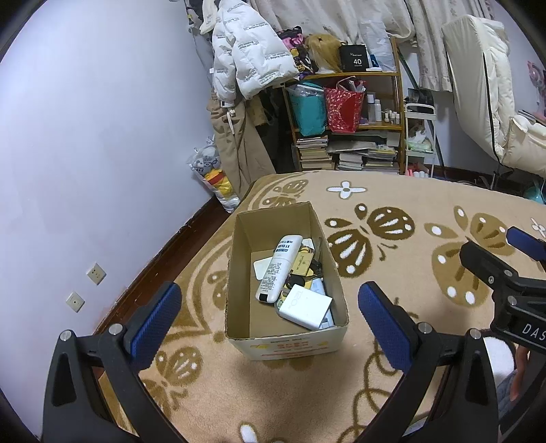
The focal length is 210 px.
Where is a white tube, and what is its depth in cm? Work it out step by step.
Pixel: (277, 269)
Edges: (269, 263), (289, 272)
Size in the image = √((289 − 269)² + (272 − 263)²) = 22 px
Actual size ≈ 3.8 cm
Distance = focal length × actual size ÷ size in the image = 210 × 3.8 ÷ 22 = 36.3 cm
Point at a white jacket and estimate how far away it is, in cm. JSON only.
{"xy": [246, 58], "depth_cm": 70.8}
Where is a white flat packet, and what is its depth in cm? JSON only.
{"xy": [305, 307], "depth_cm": 27.1}
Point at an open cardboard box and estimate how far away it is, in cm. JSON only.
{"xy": [239, 273], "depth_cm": 33.4}
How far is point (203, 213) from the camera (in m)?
1.401
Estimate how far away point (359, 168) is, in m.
1.209
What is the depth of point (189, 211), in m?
1.316
